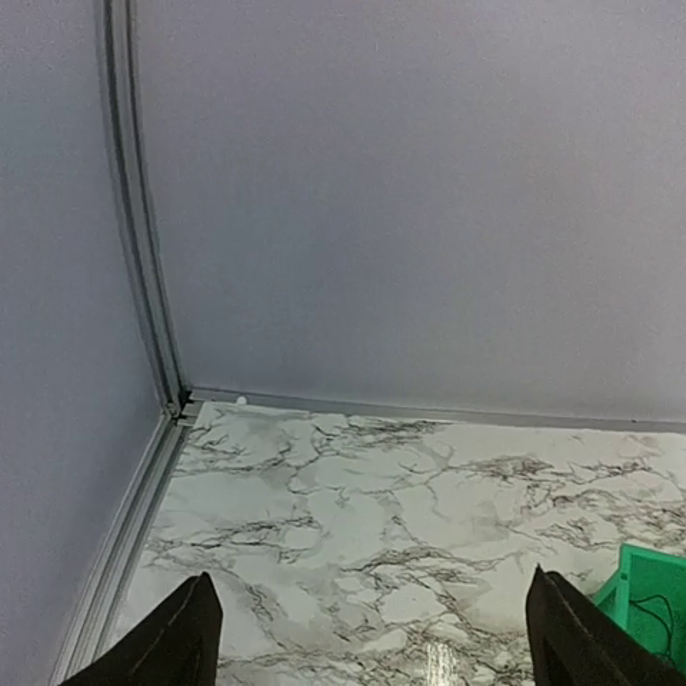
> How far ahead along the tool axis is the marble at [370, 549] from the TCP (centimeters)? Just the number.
26.1
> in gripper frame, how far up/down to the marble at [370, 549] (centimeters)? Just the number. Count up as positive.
-27.1
